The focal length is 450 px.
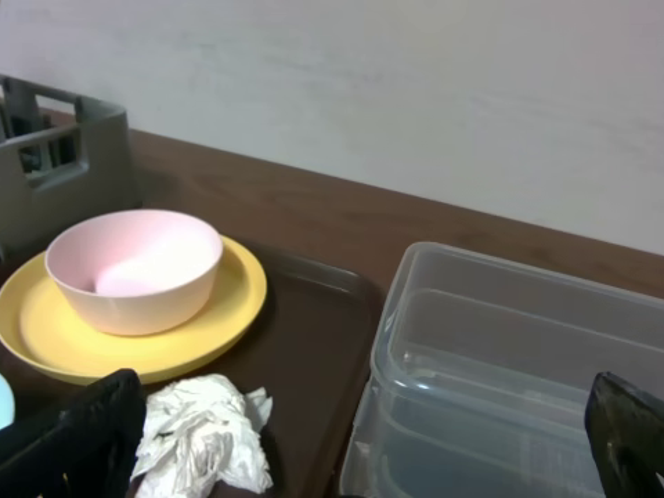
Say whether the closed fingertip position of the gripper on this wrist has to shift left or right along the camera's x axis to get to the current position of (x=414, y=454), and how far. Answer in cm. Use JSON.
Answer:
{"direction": "right", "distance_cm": 4.3}

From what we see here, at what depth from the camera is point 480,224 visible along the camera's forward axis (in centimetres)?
54.8

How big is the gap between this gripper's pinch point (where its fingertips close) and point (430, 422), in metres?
0.21

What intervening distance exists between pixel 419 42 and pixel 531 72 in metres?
0.13

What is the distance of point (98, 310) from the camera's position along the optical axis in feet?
0.98

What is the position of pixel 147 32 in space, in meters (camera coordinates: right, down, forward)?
(-0.248, -0.292, 0.617)

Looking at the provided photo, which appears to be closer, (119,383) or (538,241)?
(119,383)

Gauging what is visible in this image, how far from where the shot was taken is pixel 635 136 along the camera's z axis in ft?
1.60

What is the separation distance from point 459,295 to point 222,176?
0.39 meters

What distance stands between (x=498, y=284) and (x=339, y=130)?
1.219ft

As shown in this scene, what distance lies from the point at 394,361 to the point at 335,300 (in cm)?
18.5

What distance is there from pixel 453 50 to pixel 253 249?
325 mm

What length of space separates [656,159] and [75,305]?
0.59m

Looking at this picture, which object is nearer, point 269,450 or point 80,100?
point 269,450

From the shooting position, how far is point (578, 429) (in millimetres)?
287

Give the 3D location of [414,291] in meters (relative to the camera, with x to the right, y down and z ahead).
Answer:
(0.050, 0.025, 0.267)

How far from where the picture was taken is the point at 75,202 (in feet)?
1.38

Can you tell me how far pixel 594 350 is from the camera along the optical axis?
29.0 centimetres

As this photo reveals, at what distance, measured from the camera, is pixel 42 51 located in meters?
0.68

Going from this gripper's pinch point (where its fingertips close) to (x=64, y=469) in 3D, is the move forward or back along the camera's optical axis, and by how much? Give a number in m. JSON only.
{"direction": "back", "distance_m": 0.019}

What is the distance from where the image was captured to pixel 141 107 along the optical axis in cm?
67.2

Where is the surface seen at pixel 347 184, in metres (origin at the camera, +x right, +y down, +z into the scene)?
(0.023, -0.087, 0.605)

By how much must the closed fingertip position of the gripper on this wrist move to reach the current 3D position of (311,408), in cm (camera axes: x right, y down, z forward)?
(-1.8, 6.7, 19.1)

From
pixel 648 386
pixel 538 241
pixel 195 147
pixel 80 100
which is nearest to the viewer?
pixel 648 386

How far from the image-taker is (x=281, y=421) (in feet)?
0.90

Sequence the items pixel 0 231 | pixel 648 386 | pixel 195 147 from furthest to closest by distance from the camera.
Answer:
1. pixel 195 147
2. pixel 0 231
3. pixel 648 386
